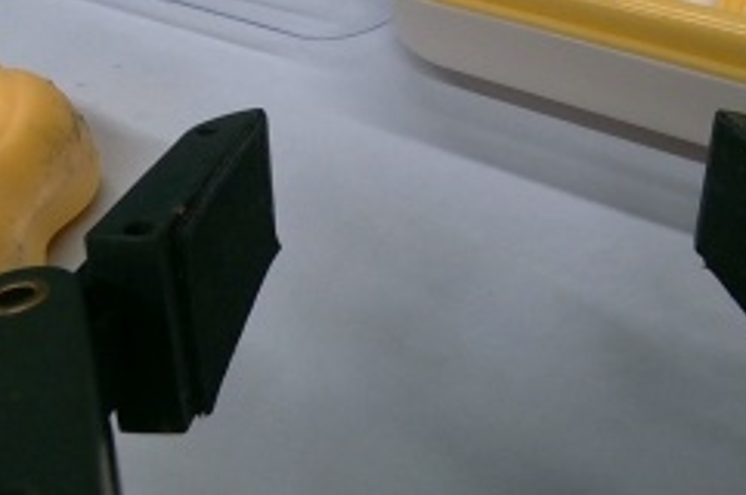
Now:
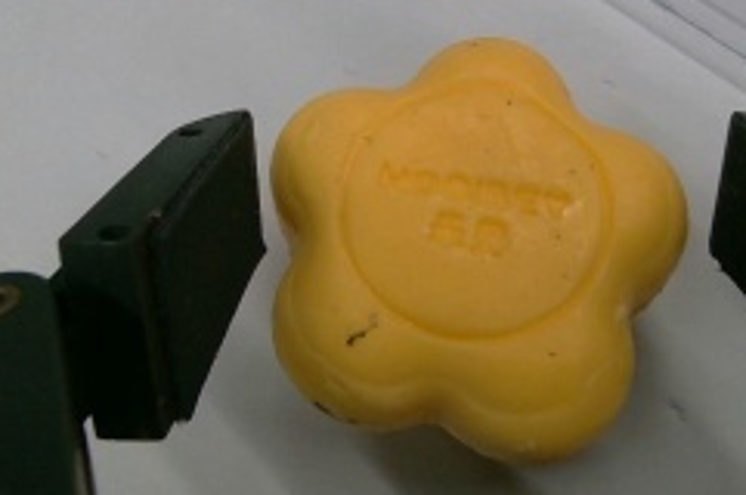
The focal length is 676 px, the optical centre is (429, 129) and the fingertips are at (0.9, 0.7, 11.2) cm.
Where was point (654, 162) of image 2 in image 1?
[14, 77]
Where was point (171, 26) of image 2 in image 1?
out of view
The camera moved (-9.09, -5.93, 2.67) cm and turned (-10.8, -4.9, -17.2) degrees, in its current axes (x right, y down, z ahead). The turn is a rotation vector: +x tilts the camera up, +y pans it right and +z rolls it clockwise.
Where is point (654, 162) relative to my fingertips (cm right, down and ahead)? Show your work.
In image 1: (14, 77)
Lens distortion: small
Without the rotation = (14, 77) rotated by (10.8, 4.9, 17.2) degrees = (124, -162)
Parallax in x = 124 - 654 = -530 px
Pixels from centre = 124 - 429 = -305 px
Depth = (focal length * move right - pixels from centre * move ahead) / parallax = (676 * (-9.09) - (-305) * 2.67) / (-530) = (-6144.84 - (-814.35)) / (-530) = -5330.49 / (-530) = 10.1 cm
Right of the camera = (x - centre x) * depth / focal length = (654 - 429) * 10.1 / 676 = 3.4 cm
Down from the camera = (y - centre y) * depth / focal length = (162 - 129) * 10.1 / 676 = 0.5 cm
Offset = (right, down, depth) - fingertips = (3.4, 0.5, 10.1) - (0.9, 0.7, 11.2) = (2.5, -0.2, -1.1) cm
Between the fingers? maybe
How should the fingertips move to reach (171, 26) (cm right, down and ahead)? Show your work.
In image 1: out of view, so can't triangulate
Depth ~ 15.1 cm
Right of the camera = (x - centre x) * depth / focal length = (171 - 429) * 15.1 / 676 = -5.8 cm
Down from the camera = (y - centre y) * depth / focal length = (26 - 129) * 15.1 / 676 = -2.3 cm
Offset = (right, down, depth) - fingertips = (-5.8, -2.3, 15.1) - (0.9, 0.7, 11.2) = (-6.7, -3.0, 3.9) cm
Between the fingers? no
